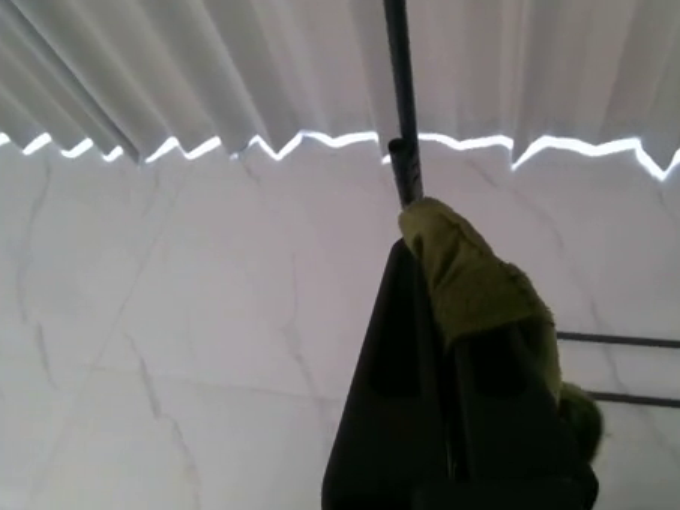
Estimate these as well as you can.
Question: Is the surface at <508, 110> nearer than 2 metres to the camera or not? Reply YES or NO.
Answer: YES

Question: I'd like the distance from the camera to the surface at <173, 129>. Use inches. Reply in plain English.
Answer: The depth of the surface at <173, 129> is 67.1 inches.

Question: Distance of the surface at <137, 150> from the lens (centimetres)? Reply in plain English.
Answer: Relative to the camera, the surface at <137, 150> sits at a depth of 177.5 centimetres.

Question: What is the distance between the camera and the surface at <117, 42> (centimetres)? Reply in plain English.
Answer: The z-distance from the camera to the surface at <117, 42> is 142.7 centimetres.

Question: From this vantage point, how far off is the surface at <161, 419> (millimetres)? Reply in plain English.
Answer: From where the picture was taken, the surface at <161, 419> is about 1264 millimetres away.

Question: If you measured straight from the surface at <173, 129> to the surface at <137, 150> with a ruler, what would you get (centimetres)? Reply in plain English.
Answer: The Euclidean distance from the surface at <173, 129> to the surface at <137, 150> measures 17.2 centimetres.

